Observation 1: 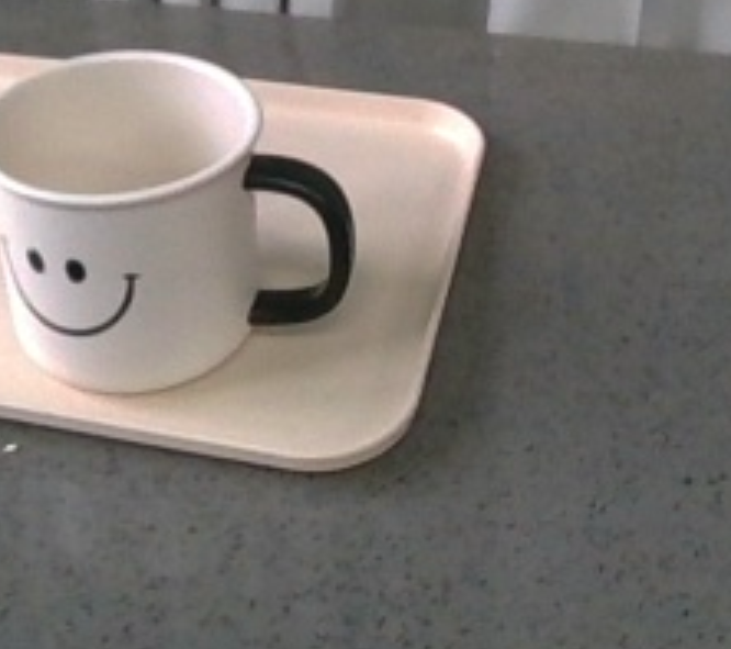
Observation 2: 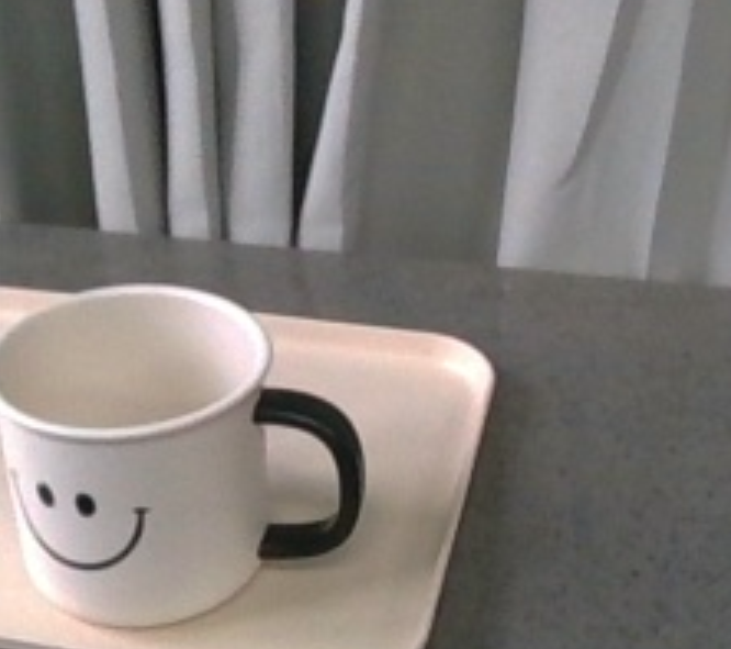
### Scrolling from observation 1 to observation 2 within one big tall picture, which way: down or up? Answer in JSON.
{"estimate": "up"}

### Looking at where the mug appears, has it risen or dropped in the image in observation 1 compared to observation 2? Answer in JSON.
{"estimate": "risen"}

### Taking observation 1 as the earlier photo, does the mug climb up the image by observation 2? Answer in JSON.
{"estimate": "no"}

